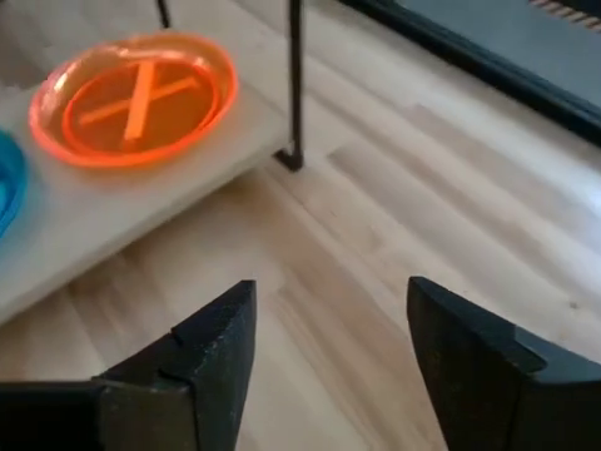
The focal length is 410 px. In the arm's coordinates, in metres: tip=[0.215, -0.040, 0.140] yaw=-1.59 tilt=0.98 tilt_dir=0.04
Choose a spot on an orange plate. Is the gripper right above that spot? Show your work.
Orange plate: pixel (130, 102)
Going straight down, the gripper lands at: (335, 414)
Gap right in the image ≈ -0.152 m
Gap up in the image ≈ 0.223 m
Image right, in the arm's axes = (cos(yaw), sin(yaw)) = (cos(-1.59), sin(-1.59)) = (-0.019, -1.000)
Image up, in the arm's axes = (-sin(yaw), cos(yaw)) = (1.000, -0.019)
Move = gap right × image right + gap up × image up = -0.152 × (-0.019, -1.000) + 0.223 × (1.000, -0.019) = (0.226, 0.148) m
Goal = tip + move = (0.215, -0.040) + (0.226, 0.148) = (0.441, 0.108) m
Distance to move = √(0.226² + 0.148²) = 0.270 m
Lined up (within 0.02 m)? 0.270 ≥ 0.02, so no
